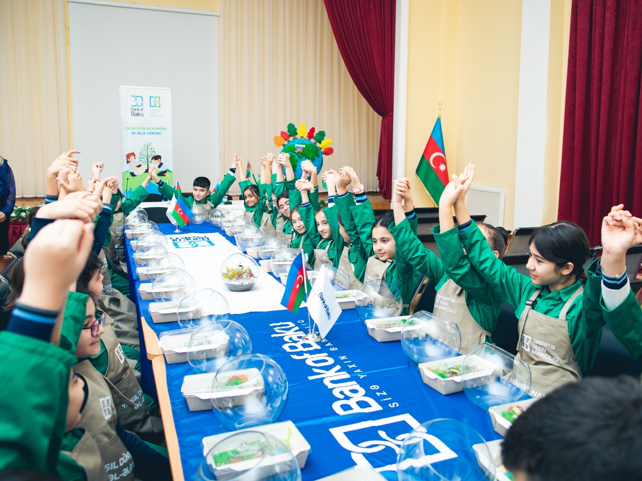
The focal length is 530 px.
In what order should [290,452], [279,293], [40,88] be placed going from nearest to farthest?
[290,452] → [279,293] → [40,88]

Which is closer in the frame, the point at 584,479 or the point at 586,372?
the point at 584,479

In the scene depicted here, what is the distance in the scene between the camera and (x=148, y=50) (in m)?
8.68

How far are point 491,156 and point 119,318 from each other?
5.07 meters

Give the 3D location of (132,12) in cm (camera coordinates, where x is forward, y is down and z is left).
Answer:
(854, -361, 298)

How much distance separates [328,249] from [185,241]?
1.44 metres

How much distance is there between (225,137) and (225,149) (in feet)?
0.67

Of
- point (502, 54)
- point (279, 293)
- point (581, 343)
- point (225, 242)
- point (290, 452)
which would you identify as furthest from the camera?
point (502, 54)

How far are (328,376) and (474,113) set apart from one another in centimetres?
600

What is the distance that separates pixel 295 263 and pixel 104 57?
7.75 meters

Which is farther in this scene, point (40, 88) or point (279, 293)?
point (40, 88)

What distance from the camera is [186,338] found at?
2.01 meters

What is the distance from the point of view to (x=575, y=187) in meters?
5.34

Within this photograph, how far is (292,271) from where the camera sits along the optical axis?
216cm

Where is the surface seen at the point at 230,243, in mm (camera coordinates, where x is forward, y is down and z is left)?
(4642, 27, 780)

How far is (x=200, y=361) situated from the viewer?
5.76 ft

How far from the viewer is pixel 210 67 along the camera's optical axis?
898cm

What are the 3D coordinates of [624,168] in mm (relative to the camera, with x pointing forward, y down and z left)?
(4773, -659, -2769)

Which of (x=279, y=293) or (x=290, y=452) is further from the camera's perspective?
(x=279, y=293)

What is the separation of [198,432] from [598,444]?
3.53 feet

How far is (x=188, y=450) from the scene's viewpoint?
1.35m

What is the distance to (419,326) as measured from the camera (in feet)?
6.03

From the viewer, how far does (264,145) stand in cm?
942
